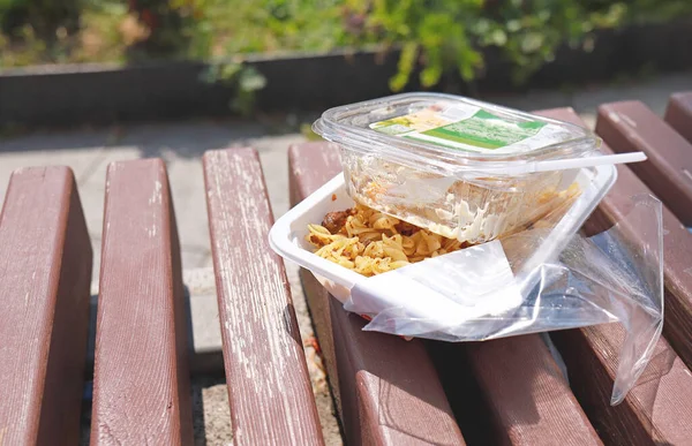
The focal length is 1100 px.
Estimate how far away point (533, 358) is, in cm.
56.1
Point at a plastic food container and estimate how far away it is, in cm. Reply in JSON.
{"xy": [341, 201], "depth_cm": 64.0}
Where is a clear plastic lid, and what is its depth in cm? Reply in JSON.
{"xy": [451, 133], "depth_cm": 60.4}
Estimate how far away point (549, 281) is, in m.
0.559
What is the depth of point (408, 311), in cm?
53.9
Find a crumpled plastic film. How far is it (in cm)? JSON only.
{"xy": [532, 289], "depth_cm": 55.5}
